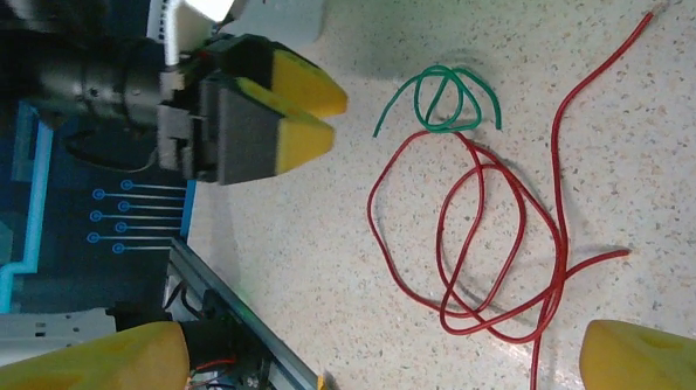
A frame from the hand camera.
For the gripper to line itself up with the white basket at column 284, row 7, does it need to move left or right? -> Left
Which vertical image direction gets the gripper out of the way of the white basket at column 284, row 7? -> Down
After a forward step of 30 in, would the gripper's fingertips sit beyond the white basket at column 284, row 7? -> Yes
